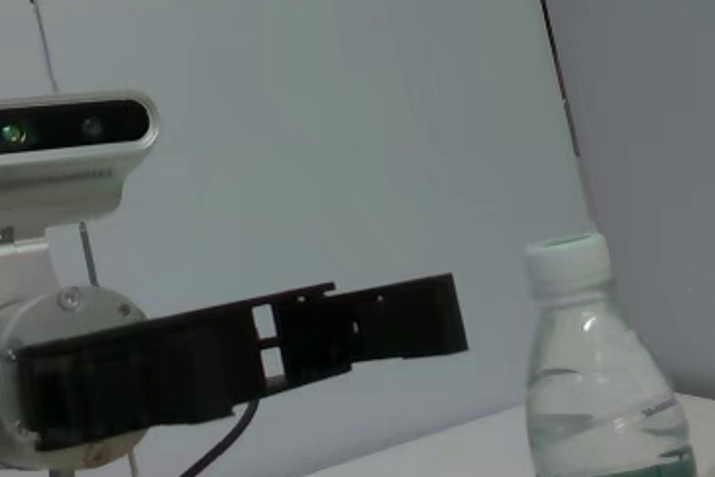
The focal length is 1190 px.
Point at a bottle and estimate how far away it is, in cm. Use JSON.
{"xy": [609, 430], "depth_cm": 43.4}
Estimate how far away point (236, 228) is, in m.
0.885
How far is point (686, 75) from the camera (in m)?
0.826
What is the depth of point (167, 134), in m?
0.874
